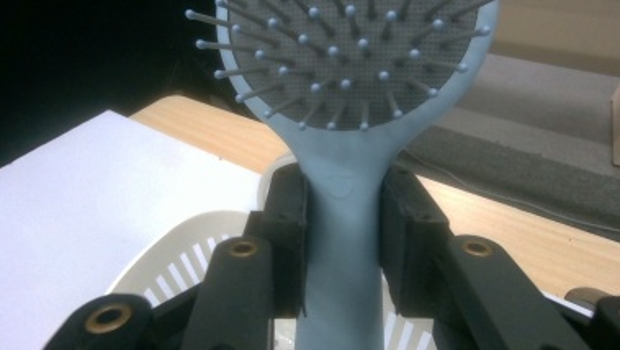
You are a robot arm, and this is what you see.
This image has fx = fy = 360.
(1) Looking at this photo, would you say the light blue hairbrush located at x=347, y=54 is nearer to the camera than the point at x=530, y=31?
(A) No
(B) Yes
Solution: (B) Yes
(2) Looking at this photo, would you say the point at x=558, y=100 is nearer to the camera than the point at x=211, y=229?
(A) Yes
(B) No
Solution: (B) No
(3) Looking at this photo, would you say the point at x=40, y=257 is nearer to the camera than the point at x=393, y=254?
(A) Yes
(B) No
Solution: (B) No
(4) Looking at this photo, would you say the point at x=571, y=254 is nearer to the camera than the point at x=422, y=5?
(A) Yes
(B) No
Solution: (B) No
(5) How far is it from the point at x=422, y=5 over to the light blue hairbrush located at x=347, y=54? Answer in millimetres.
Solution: 20 mm.
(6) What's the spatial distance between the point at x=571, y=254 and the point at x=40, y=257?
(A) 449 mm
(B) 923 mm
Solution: (A) 449 mm
